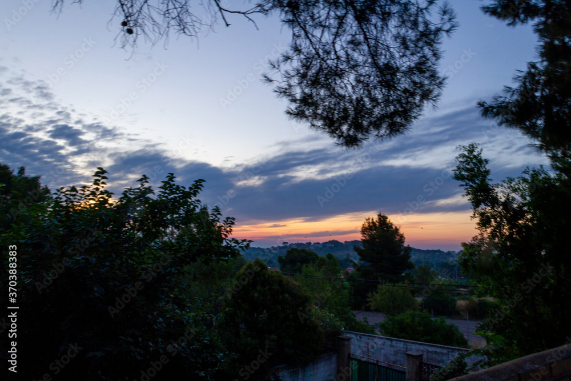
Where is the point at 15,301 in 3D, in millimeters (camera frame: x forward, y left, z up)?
(3873, 3139, -1295)

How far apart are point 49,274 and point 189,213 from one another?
6.28ft

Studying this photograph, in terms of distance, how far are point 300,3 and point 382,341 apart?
1447 centimetres

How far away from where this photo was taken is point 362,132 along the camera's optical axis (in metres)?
4.79

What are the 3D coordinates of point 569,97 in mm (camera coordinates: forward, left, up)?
(5105, -4356, 1427)

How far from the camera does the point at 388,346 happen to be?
47.6 feet

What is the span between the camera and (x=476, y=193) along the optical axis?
5.42 m

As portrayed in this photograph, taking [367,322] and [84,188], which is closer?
[84,188]

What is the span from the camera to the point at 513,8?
5328mm

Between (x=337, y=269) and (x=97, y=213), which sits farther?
(x=337, y=269)

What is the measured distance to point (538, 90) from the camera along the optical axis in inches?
215

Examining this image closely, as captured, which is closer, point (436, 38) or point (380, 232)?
point (436, 38)

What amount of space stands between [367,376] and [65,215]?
39.9ft

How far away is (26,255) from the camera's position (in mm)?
4191

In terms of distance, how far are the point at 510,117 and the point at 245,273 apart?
899 centimetres

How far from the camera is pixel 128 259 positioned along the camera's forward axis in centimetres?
457

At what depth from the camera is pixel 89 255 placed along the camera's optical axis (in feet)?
14.1

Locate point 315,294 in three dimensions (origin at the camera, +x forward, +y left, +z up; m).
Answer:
(22.12, -1.99, -6.91)

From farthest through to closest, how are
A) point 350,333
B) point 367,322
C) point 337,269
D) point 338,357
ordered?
point 337,269, point 367,322, point 350,333, point 338,357

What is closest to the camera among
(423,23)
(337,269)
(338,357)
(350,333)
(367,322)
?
(423,23)

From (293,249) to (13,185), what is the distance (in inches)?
1569

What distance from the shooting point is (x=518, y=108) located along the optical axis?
564 centimetres

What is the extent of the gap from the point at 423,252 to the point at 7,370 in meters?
74.6
